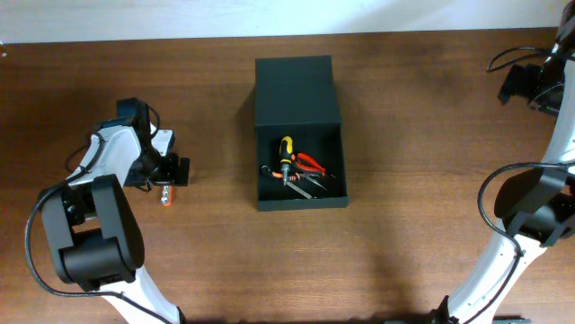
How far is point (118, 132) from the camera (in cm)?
64.1
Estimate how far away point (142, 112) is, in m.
0.789
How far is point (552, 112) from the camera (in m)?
0.712
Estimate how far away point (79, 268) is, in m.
0.494
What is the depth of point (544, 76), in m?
0.665
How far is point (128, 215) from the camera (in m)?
0.520
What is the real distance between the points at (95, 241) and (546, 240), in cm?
59.4
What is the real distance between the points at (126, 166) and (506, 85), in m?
0.673
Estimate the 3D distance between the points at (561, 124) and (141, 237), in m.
0.580
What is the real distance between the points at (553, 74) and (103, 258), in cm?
70.2
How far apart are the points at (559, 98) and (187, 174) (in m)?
0.704
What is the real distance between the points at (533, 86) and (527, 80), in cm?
1.6
